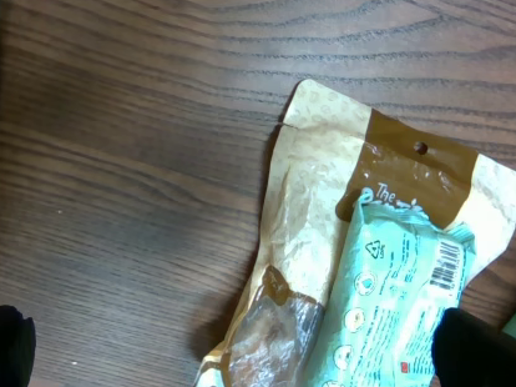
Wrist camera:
Relative to the gripper, the brown snack bag at (349,154) is on the right.
Sliding the brown snack bag at (349,154) over to the teal packet at (408,260) would move it in the image in this vertical direction: down.
From the camera's view, the teal packet at (408,260) is located, with respect to the hand, on the right.
